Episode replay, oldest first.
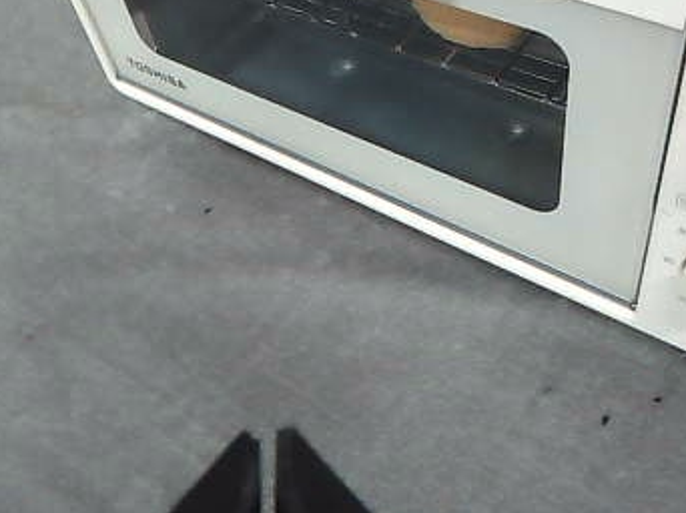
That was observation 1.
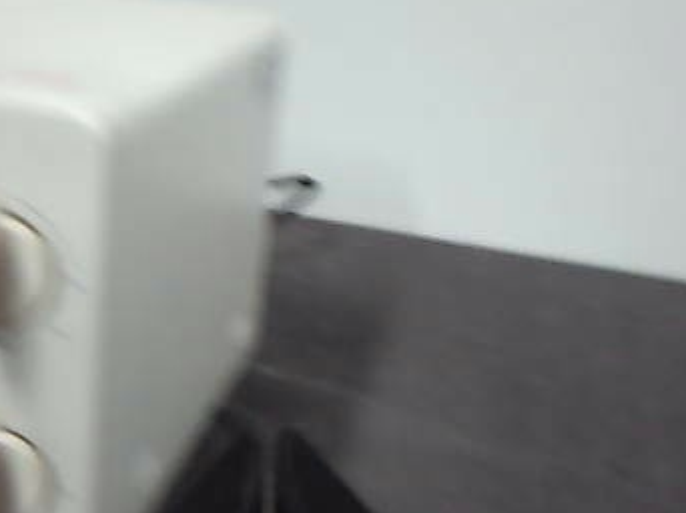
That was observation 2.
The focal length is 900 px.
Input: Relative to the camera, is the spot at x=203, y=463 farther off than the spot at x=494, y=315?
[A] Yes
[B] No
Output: B
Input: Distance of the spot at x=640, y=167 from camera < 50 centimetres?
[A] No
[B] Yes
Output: A
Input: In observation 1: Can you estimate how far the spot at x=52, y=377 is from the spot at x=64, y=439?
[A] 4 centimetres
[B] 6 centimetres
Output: A
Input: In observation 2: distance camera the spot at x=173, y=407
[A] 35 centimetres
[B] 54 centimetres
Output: A
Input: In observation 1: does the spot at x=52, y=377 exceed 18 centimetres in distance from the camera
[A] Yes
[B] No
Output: A
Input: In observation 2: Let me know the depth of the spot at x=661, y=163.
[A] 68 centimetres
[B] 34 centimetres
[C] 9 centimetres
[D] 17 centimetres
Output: A
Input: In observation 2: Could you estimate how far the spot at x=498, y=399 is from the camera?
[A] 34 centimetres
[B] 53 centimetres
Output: B
